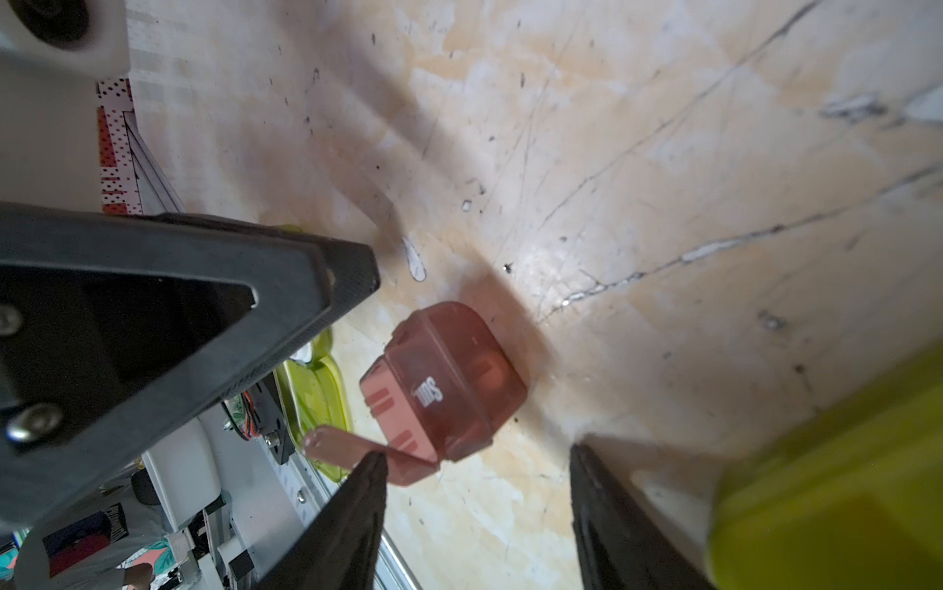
tool tip to the small brown pillbox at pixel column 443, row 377, distance please -> 2.9cm.
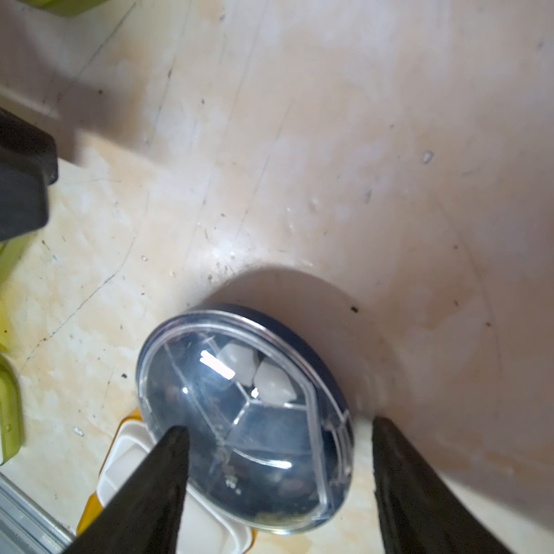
tool tip to the round navy pillbox, distance please -> 1.6cm.
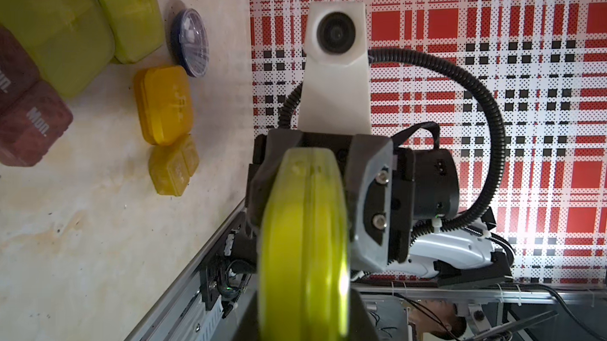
tool tip to the orange pillbox at pixel column 164, row 105, distance please -> 24.0cm.
